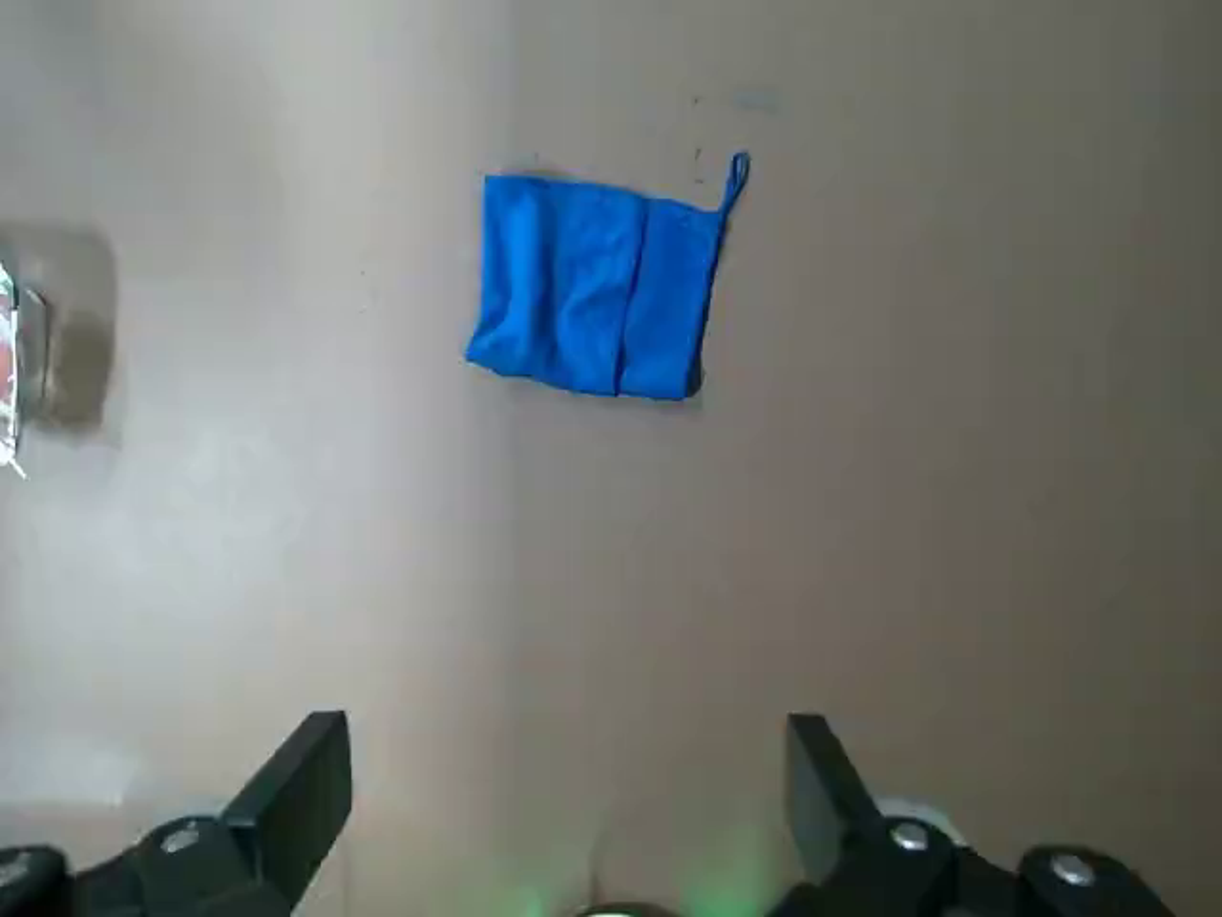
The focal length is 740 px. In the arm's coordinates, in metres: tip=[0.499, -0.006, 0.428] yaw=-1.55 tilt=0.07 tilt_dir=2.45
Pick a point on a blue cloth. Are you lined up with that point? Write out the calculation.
Blue cloth: pixel (600, 272)
Going straight down, the gripper lands at: (630, 437)
Offset right in the picture ≈ -0.020 m
Offset up in the picture ≈ 0.124 m
Picture right, in the arm's axes = (cos(yaw), sin(yaw)) = (cos(-1.55), sin(-1.55)) = (0.021, -1.000)
Picture up, in the arm's axes = (-sin(yaw), cos(yaw)) = (1.000, 0.021)
Move = offset right × picture right + offset up × picture up = -0.020 × (0.021, -1.000) + 0.124 × (1.000, 0.021) = (0.124, 0.023) m
Goal = tip + move = (0.499, -0.006) + (0.124, 0.023) = (0.623, 0.017) m
Distance to move = √(0.124² + 0.023²) = 0.126 m
Lined up (within 0.02 m)? 0.126 ≥ 0.02, so no
